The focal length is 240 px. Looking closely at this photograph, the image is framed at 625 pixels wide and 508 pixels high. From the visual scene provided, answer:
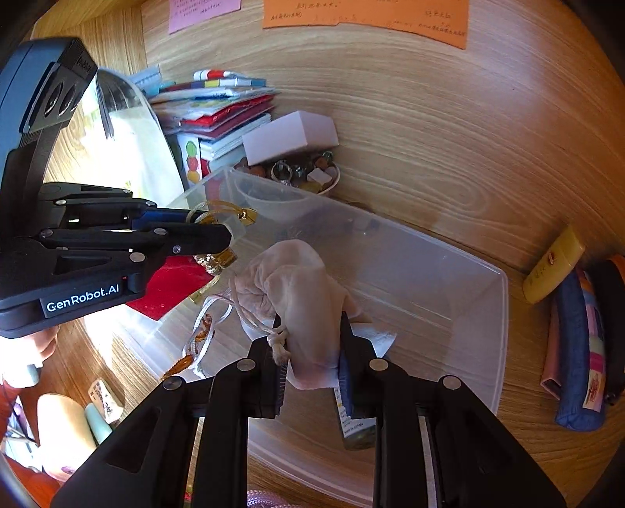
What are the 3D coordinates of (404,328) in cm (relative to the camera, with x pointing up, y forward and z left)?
(-5.6, 18.5, -8.0)

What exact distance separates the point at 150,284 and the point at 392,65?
262 millimetres

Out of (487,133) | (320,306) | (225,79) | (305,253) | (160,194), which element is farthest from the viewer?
(160,194)

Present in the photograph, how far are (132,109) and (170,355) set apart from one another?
0.239m

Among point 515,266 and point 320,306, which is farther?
point 515,266

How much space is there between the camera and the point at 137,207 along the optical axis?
120 mm

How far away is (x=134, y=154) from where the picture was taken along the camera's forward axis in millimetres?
222

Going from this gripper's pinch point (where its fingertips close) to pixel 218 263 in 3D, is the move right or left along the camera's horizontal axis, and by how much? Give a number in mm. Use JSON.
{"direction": "left", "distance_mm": 60}

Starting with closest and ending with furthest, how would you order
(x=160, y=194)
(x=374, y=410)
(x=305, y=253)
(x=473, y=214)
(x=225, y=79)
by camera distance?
(x=374, y=410) < (x=305, y=253) < (x=225, y=79) < (x=473, y=214) < (x=160, y=194)

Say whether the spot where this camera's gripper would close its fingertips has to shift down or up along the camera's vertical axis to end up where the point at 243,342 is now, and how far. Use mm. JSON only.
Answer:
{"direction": "down", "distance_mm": 28}

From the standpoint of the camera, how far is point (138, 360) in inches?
6.25

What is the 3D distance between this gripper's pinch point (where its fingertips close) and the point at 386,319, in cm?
8.9

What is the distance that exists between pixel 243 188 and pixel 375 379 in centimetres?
19.4

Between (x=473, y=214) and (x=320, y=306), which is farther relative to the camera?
(x=473, y=214)

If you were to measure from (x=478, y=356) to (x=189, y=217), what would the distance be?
202 mm

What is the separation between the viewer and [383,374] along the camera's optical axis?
0.071 metres

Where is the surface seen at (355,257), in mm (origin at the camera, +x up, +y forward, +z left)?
(3, 199, -38)

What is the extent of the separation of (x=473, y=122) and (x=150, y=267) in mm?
267

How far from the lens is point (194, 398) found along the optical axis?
65mm

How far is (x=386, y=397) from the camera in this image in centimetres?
6.0

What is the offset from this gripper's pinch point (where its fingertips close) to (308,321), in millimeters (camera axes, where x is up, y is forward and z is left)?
(14, -39, 2)

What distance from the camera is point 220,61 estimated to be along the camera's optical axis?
21.5cm

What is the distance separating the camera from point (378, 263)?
18.8 centimetres

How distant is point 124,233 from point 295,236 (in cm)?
15.7

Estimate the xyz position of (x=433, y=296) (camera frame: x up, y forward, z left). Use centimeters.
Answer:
(-2.9, 17.8, -10.2)

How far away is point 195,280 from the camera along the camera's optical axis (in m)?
0.146

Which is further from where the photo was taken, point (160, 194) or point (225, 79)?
point (160, 194)
